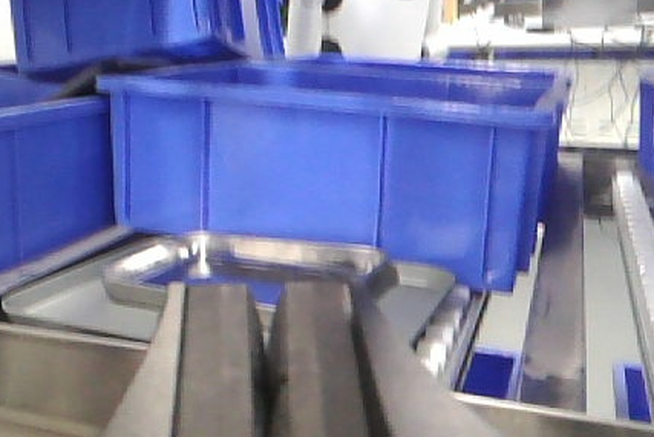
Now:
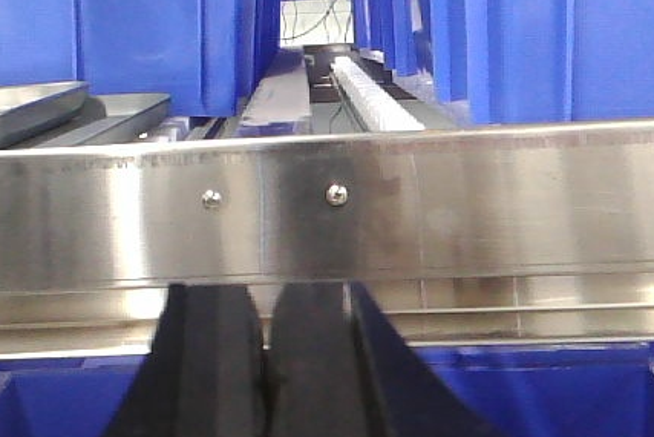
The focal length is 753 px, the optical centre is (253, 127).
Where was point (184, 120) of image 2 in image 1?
[465, 293]
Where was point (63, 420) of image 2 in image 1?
out of view
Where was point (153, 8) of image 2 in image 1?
[446, 195]
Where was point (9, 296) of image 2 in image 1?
out of view
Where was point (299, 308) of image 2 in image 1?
on the gripper
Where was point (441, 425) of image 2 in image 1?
on the gripper
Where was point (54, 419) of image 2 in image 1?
out of view
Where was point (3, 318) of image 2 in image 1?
out of view
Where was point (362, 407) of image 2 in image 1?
on the gripper
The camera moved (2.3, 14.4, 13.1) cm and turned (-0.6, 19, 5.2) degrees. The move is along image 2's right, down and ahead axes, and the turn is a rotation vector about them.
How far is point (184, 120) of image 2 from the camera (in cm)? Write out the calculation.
Match in image 1: (465, 293)
Lens distortion: small
With the camera's turn undone = (465, 293) rotated by (0.6, -19, -5.2) degrees = (223, 270)
Shift in y = 270 - 120 = 150 px
Pixels from centre = 270 - 127 = 143 px
Depth = (focal length × move down - pixels from centre × move ahead) / shift = (753 × 14.4 - 143 × 13.1) / 150 = (10843.2 - 1873.3) / 150 = 8969.9 / 150 = 59.8 cm
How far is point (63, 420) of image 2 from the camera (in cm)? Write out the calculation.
Match in image 1: out of view, so can't triangulate
Depth by eye ≈ 90.4 cm
